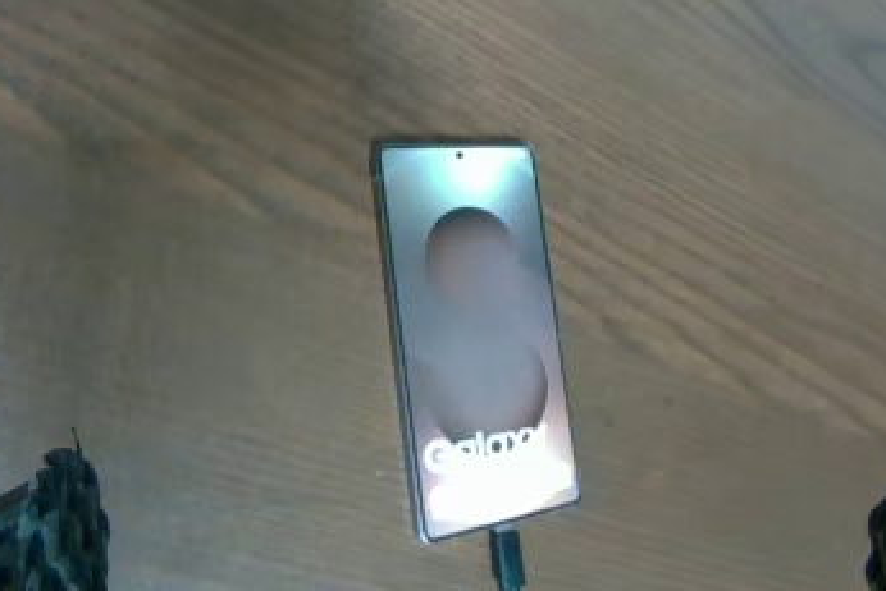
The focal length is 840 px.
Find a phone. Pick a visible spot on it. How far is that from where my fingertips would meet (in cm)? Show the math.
Where the fingertips would meet: at (498, 528), depth ≈ 9.5 cm
Phone: at (457, 190), depth ≈ 36.0 cm
Ahead = object depth − fingertip depth = 36.0 − 9.5 = 26.5 cm
Right of the fingertips ≈ -2.1 cm
Down from the fingertips ≈ -5.3 cm
Distance = √(ahead² + right² + down²) = √(26.5² + (-2.1)² + (-5.3)²) = 27.1 cm
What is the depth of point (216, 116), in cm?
32.1
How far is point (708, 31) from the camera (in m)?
0.47
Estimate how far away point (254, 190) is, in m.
0.32
